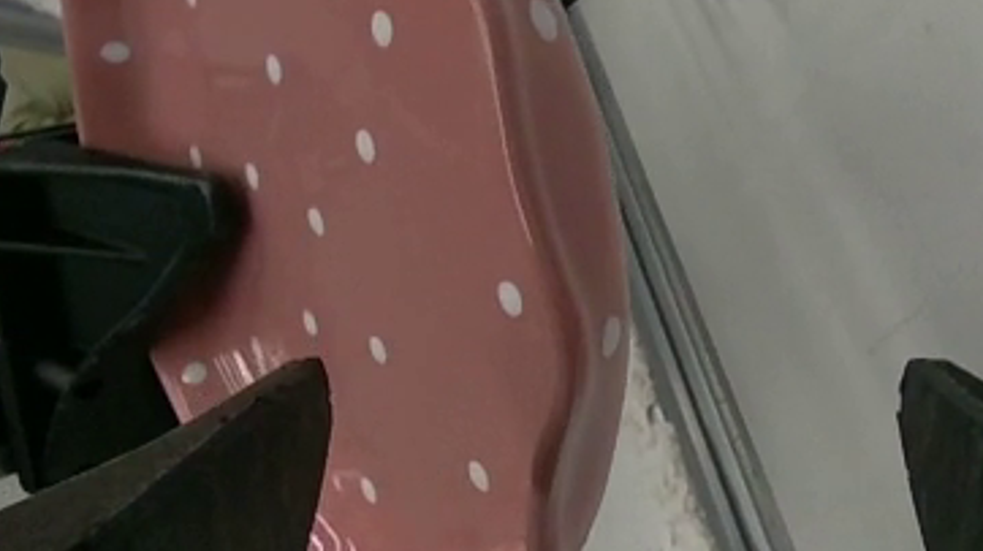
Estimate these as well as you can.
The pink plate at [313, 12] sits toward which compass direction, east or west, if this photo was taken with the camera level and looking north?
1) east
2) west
2

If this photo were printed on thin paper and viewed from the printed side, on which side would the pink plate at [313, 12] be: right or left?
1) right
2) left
2

